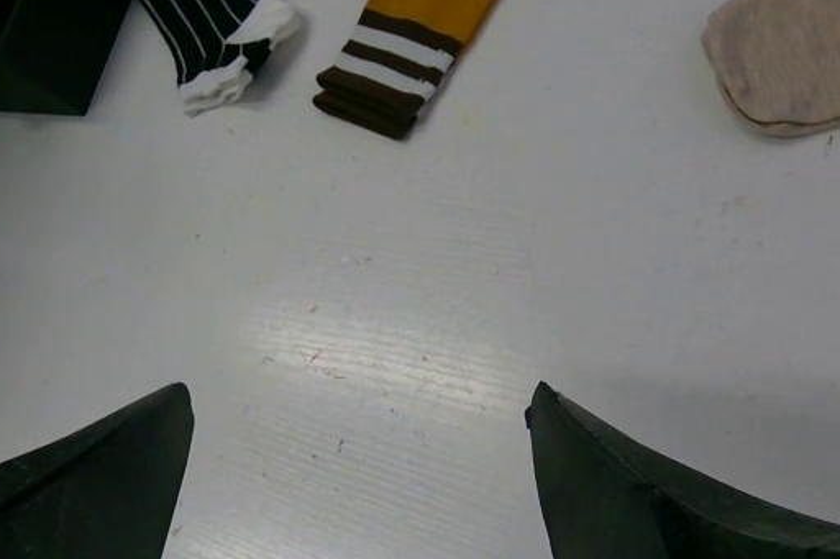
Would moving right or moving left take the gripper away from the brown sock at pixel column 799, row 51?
left
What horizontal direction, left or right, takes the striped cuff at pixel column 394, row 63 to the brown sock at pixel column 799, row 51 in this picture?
right
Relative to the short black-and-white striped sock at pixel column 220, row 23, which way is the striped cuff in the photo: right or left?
right
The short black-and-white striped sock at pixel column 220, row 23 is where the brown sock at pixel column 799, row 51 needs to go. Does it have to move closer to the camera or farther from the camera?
farther
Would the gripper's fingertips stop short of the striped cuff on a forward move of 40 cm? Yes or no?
no
